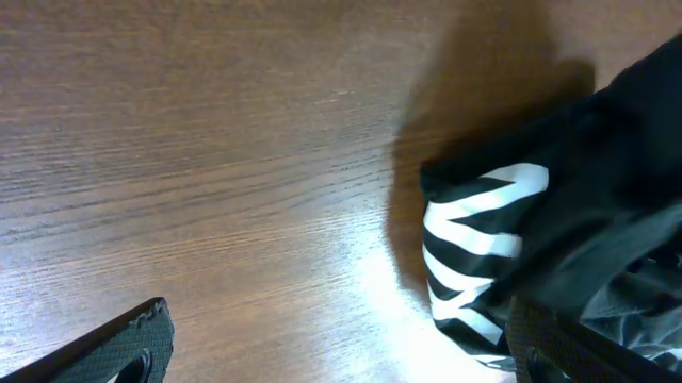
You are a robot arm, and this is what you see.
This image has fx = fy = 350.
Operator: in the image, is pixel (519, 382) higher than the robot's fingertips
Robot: No
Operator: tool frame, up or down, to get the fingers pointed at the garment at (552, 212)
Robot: Down
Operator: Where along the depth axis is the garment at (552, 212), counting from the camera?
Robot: 0.201 m
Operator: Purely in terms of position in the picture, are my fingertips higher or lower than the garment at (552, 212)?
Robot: Lower
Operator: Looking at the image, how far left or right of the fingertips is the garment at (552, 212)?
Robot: Right by 0.124 m
